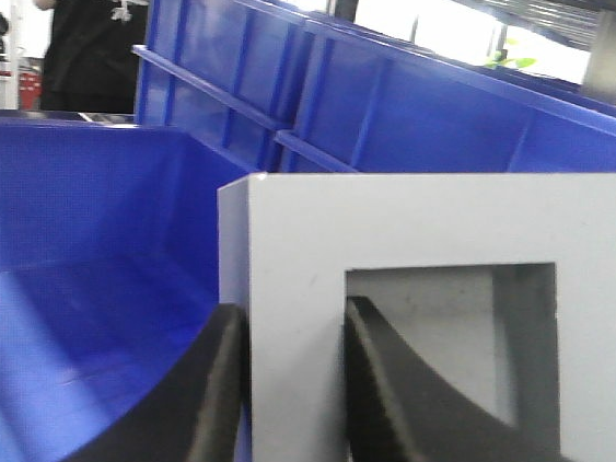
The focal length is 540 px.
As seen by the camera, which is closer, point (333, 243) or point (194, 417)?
point (194, 417)

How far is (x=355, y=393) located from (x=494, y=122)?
0.52 meters

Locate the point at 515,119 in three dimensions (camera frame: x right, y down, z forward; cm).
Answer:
(21.3, -11.4, 55.5)

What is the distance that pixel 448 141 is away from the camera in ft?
2.00

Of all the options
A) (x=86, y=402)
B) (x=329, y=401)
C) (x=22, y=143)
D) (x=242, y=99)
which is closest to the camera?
(x=329, y=401)

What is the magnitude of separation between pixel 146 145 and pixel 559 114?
1.451ft

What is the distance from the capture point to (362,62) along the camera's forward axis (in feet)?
2.20

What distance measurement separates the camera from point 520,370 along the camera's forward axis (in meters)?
0.14

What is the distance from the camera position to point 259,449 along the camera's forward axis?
107mm

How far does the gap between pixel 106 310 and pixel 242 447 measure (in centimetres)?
49.5

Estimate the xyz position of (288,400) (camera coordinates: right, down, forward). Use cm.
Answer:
(-0.4, 3.4, 10.9)

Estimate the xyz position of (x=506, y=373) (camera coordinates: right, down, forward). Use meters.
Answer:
(0.049, 0.035, 0.137)

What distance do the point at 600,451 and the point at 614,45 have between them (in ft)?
2.05

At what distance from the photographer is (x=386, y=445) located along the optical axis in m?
0.08

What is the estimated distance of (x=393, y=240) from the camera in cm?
11.6

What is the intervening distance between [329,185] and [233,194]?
0.96 inches

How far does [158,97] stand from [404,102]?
22.82 inches

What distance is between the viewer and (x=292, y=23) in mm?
756

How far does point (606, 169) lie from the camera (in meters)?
0.51

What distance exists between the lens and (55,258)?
602mm

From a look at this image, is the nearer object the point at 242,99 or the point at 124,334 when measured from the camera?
the point at 124,334

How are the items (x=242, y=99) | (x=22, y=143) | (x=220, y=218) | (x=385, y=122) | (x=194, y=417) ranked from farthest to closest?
(x=242, y=99)
(x=385, y=122)
(x=22, y=143)
(x=220, y=218)
(x=194, y=417)
